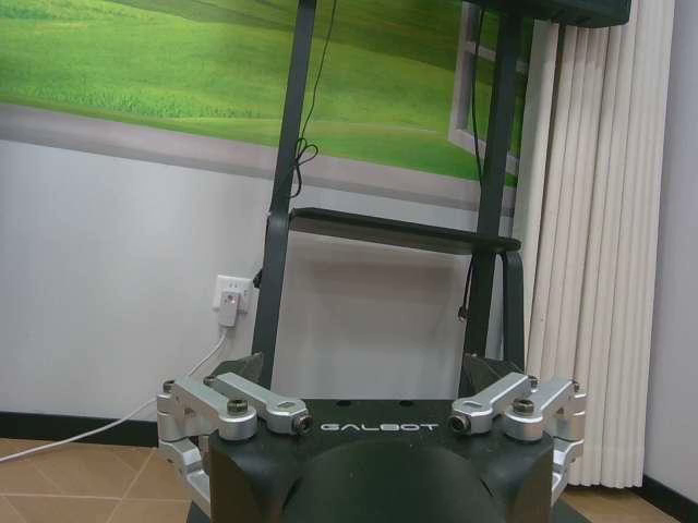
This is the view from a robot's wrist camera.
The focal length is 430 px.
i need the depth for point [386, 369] 1132 mm
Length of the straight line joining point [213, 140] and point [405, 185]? 507 mm
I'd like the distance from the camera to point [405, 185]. 1141 mm
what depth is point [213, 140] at 1062 mm
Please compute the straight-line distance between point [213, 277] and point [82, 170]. 399 mm
